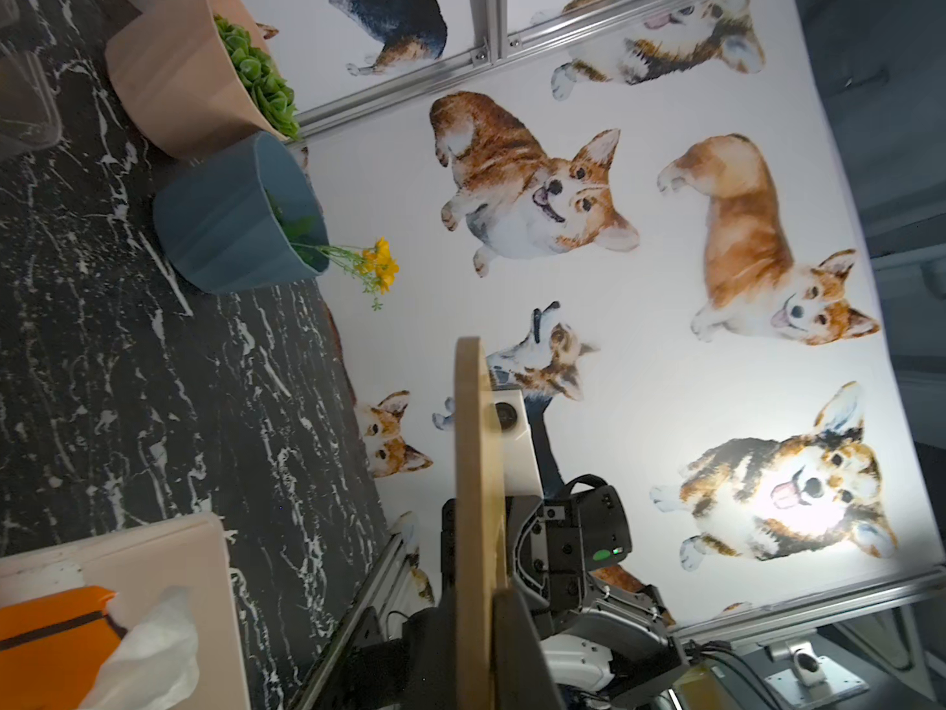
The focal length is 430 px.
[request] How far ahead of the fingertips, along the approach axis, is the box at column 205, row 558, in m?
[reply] 0.113 meters
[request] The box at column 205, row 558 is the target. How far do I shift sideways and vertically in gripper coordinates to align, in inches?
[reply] left by 6.3 inches; down by 4.6 inches
